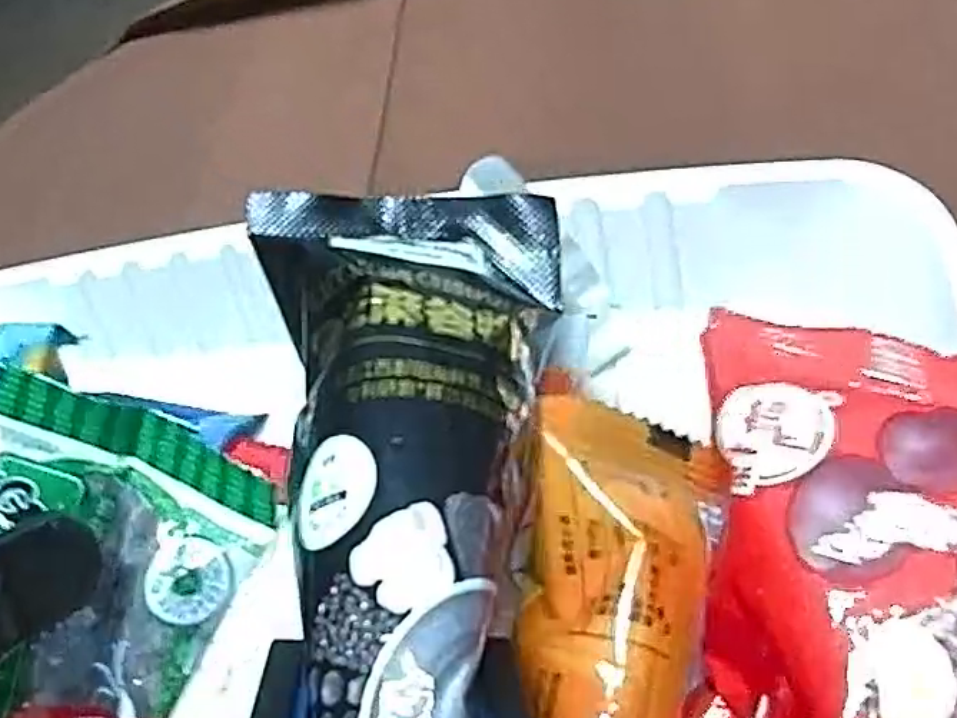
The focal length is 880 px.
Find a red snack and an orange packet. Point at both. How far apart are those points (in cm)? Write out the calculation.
Red snack: at (929, 521), depth ≈ 9.3 cm
Orange packet: at (618, 552), depth ≈ 10.9 cm
Difference across the image ≈ 3.7 cm
Depth difference = 10.9 − 9.3 = 1.6 cm
Distance = √(difference across the image² + depth difference²) = √(3.7² + 1.6²) = 4.0 cm
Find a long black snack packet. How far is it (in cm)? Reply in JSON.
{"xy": [421, 308], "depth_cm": 11.8}
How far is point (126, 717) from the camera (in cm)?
14.7
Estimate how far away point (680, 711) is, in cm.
10.5
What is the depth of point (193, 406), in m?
0.200
